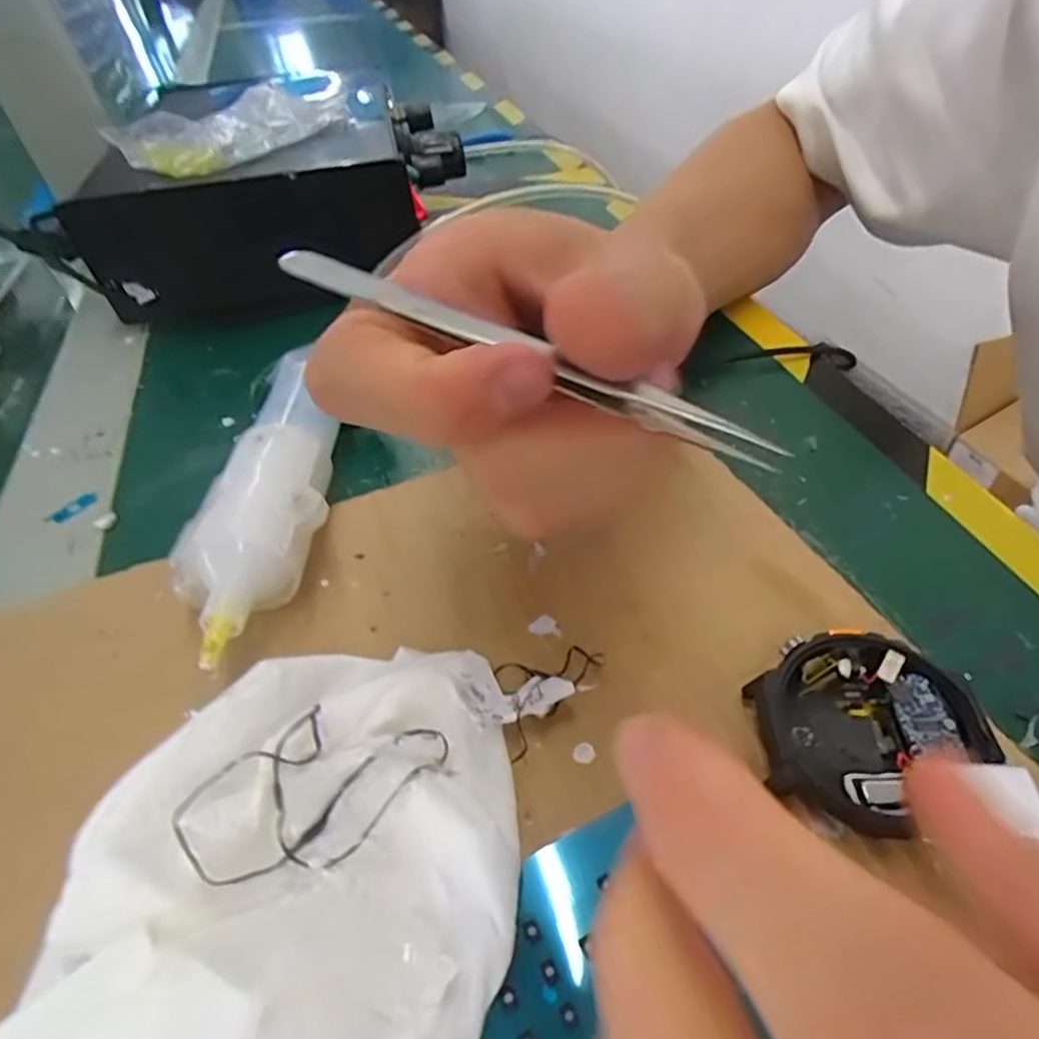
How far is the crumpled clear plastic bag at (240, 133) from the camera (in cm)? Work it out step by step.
Opposite edges: (122, 156), (345, 101)
Real span ≈ 12.2 cm
Apparent span = sqrt((345 - 122)^2 + (156 - 101)^2) = 230 px
Focal length ≈ 630 px
Depth = focal length * real span / apparent span = 630 * 12.2 / 230 = 33.4 cm
